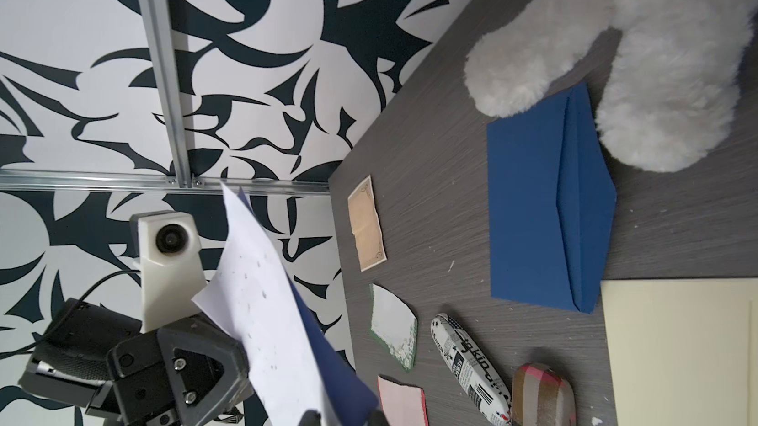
Query: Which side of the gripper, right or left, faces toward the teddy bear in the camera image?
Result: right
Query: Measuring distance in pixels from the image's bottom edge, which of the envelope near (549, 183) or the teddy bear is farther?
Result: the teddy bear
Query: As the camera sees it, are both 'the gripper isn't right of the teddy bear' and 'the teddy bear isn't left of the gripper' true?
Result: yes
Query: If something struck the envelope on its left as seen in the photo, would the envelope move toward the middle or the edge of the frame?
Result: the edge
Query: If a point cloud filter discards everything nearer than a cutoff distance, which of the teddy bear or the envelope could survive while the other is cut?
Result: the envelope
Query: If a horizontal line sweeps up the photo from its bottom edge, which would it touch first, the envelope or the teddy bear?
Result: the envelope
